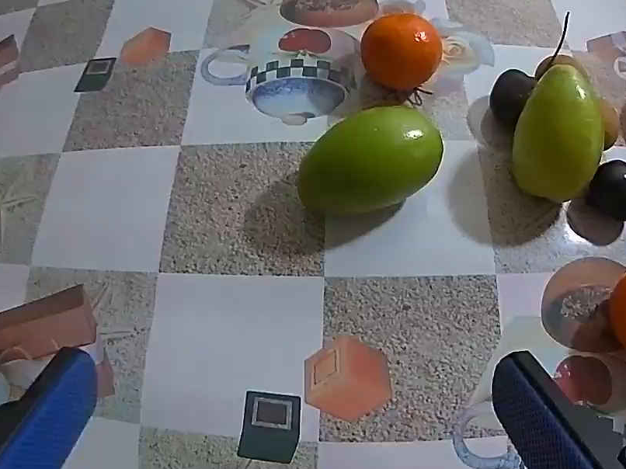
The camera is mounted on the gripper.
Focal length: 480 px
- Where the green pear-shaped fruit located at [556, 146] is the reference, is the green mango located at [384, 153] right or left of it in the photo?
= left
- Does the green mango come in wider than 0.016 meters? Reply YES or NO.
= YES.
